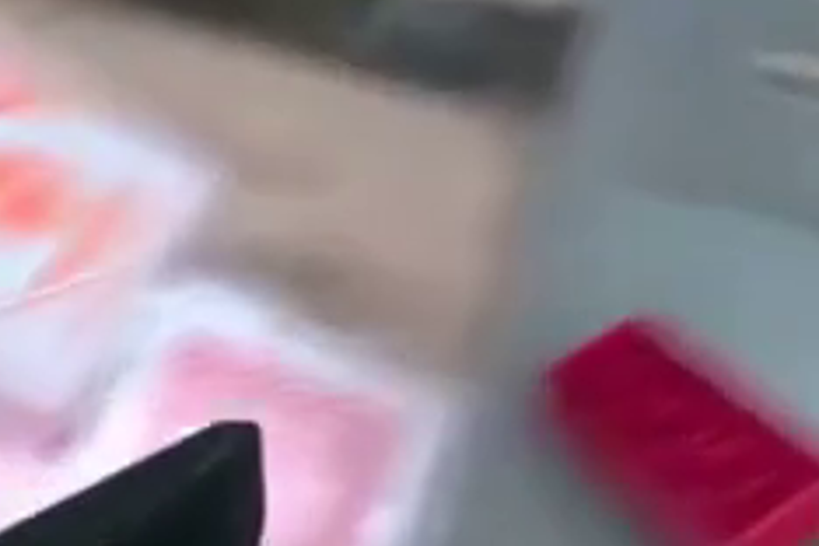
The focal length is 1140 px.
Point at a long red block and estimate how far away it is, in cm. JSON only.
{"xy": [733, 488], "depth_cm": 22.9}
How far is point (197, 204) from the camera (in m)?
0.247
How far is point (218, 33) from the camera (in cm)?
31.9
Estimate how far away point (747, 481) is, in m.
0.230
